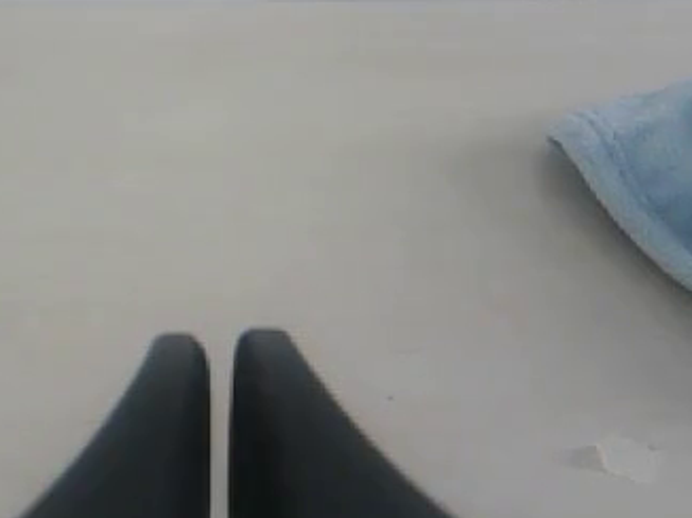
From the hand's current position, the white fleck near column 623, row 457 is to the right.
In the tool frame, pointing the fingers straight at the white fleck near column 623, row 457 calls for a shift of 136 millimetres to the right and 142 millimetres down.
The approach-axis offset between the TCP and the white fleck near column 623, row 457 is 201 millimetres.
